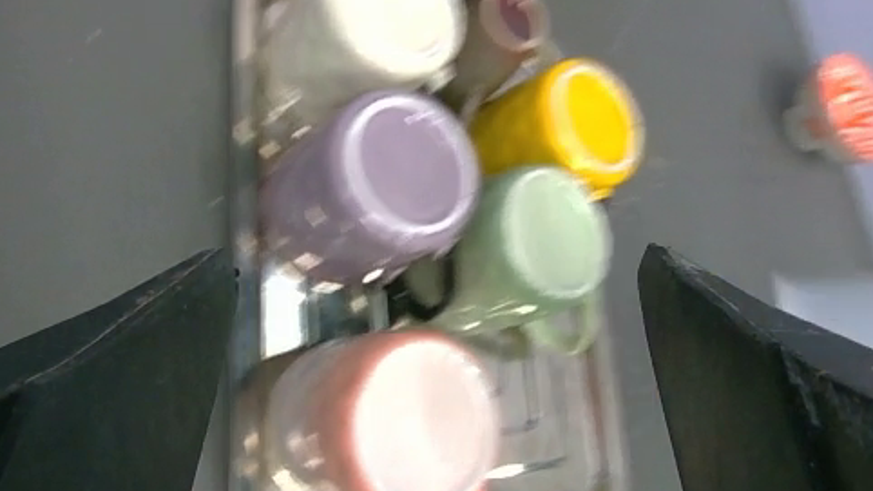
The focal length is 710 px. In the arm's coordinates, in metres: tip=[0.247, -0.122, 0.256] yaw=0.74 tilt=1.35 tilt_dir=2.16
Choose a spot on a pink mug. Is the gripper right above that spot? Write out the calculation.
Pink mug: pixel (381, 428)
Where the gripper would land: (164, 393)
Gap right in the picture ≈ 0.070 m
Gap up in the picture ≈ -0.019 m
Picture right, in the arm's axes = (cos(yaw), sin(yaw)) = (cos(0.74), sin(0.74)) = (0.738, 0.674)
Picture up, in the arm's axes = (-sin(yaw), cos(yaw)) = (-0.674, 0.738)
Move = gap right × picture right + gap up × picture up = 0.070 × (0.738, 0.674) + (-0.019) × (-0.674, 0.738) = (0.064, 0.033) m
Target = tip + move = (0.247, -0.122) + (0.064, 0.033) = (0.311, -0.089) m
Distance to move = √(0.064² + 0.033²) = 0.072 m
Lined up (within 0.02 m)? 0.072 ≥ 0.02, so no
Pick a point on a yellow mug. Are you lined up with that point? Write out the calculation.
Yellow mug: pixel (571, 118)
Where the gripper would land: (164, 393)
Gap right in the picture ≈ 0.186 m
Gap up in the picture ≈ 0.159 m
Picture right, in the arm's axes = (cos(yaw), sin(yaw)) = (cos(0.74), sin(0.74)) = (0.738, 0.674)
Picture up, in the arm's axes = (-sin(yaw), cos(yaw)) = (-0.674, 0.738)
Move = gap right × picture right + gap up × picture up = 0.186 × (0.738, 0.674) + 0.159 × (-0.674, 0.738) = (0.030, 0.243) m
Target = tip + move = (0.247, -0.122) + (0.030, 0.243) = (0.277, 0.121) m
Distance to move = √(0.030² + 0.243²) = 0.245 m
Lined up (within 0.02 m)? 0.245 ≥ 0.02, so no
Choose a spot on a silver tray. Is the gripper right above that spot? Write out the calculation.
Silver tray: pixel (558, 490)
Where the gripper would land: (164, 393)
Gap right in the picture ≈ 0.245 m
Gap up in the picture ≈ -0.039 m
Picture right, in the arm's axes = (cos(yaw), sin(yaw)) = (cos(0.74), sin(0.74)) = (0.738, 0.674)
Picture up, in the arm's axes = (-sin(yaw), cos(yaw)) = (-0.674, 0.738)
Move = gap right × picture right + gap up × picture up = 0.245 × (0.738, 0.674) + (-0.039) × (-0.674, 0.738) = (0.207, 0.136) m
Target = tip + move = (0.247, -0.122) + (0.207, 0.136) = (0.454, 0.014) m
Distance to move = √(0.207² + 0.136²) = 0.248 m
Lined up (within 0.02 m)? 0.248 ≥ 0.02, so no
